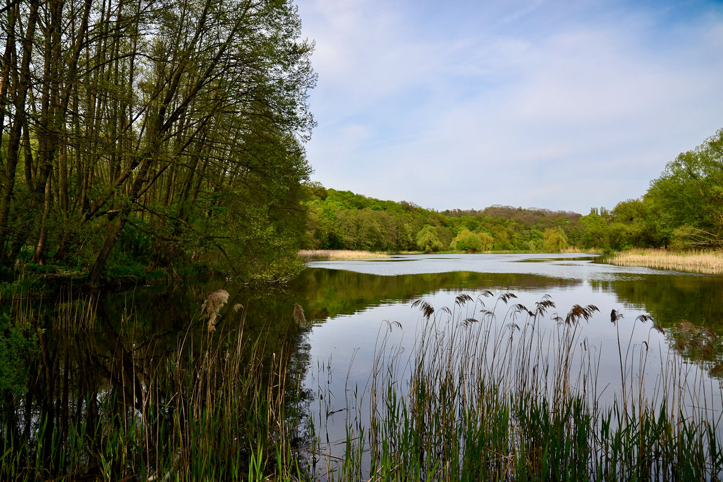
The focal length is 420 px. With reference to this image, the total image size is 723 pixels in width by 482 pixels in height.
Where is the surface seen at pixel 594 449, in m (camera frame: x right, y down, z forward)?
(2.39, 2.13, 4.34)

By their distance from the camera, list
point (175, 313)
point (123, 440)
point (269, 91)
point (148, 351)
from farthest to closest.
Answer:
point (269, 91) → point (175, 313) → point (148, 351) → point (123, 440)

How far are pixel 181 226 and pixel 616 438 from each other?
1418 cm

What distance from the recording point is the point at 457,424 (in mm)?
4633

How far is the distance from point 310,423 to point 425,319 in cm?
756

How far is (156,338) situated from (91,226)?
718 centimetres

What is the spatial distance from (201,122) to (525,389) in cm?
1600

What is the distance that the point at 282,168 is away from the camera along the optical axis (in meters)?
15.3

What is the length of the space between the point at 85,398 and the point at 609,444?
6.24 meters

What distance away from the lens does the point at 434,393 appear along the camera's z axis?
5.00 meters

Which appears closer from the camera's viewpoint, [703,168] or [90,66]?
[90,66]

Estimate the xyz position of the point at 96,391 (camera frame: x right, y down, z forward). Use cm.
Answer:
(-355, 202, 568)

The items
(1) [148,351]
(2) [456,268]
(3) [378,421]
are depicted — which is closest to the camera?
(3) [378,421]

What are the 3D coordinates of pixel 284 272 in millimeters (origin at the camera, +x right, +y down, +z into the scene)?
(-2899, 1171, 15898)

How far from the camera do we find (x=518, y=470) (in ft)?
11.8

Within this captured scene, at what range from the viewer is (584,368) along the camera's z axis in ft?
24.9

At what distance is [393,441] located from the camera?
443 cm

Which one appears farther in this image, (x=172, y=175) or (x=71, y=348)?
(x=172, y=175)

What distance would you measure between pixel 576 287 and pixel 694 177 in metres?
35.5

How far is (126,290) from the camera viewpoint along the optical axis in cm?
1647

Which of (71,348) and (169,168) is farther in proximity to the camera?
(169,168)

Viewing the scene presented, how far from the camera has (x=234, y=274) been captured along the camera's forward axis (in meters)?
15.0

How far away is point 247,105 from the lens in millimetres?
15781
